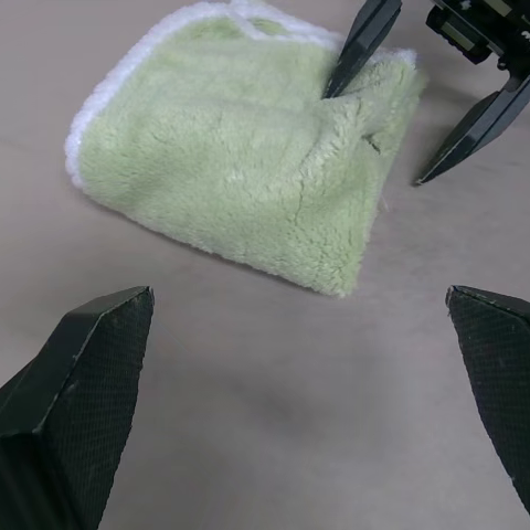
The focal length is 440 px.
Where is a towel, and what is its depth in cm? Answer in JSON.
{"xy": [237, 166], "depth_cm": 15.6}
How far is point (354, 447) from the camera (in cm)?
13.5
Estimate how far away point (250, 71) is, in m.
0.198
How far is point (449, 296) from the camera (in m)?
0.105
